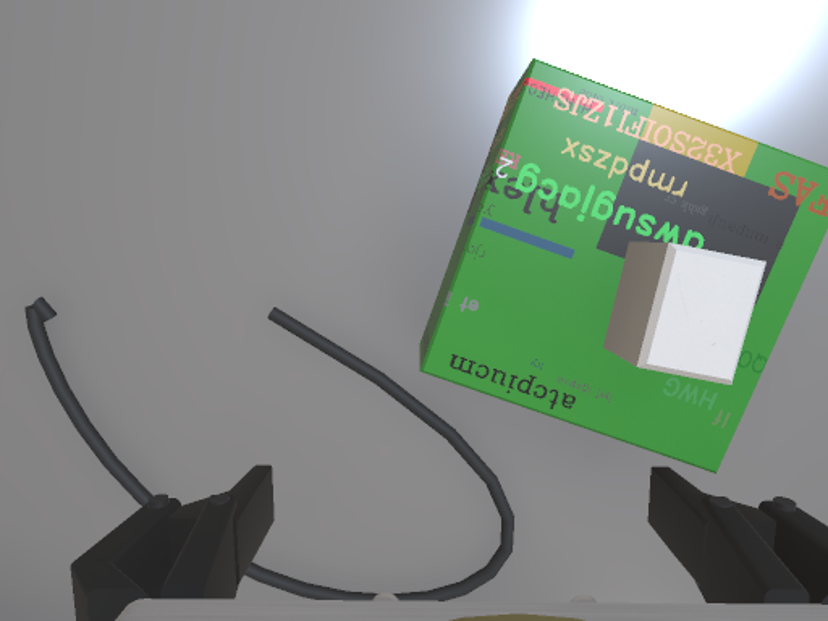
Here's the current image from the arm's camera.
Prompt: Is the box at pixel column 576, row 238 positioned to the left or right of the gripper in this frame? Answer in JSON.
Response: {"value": "right"}

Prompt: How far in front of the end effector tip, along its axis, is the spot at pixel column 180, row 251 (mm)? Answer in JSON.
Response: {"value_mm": 27}

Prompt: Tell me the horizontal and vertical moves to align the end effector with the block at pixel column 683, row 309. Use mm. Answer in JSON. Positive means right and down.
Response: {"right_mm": 45, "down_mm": -59}

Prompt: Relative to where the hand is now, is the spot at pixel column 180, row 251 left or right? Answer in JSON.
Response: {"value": "left"}

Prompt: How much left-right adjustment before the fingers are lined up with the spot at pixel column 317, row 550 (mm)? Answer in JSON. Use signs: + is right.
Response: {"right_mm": -48}

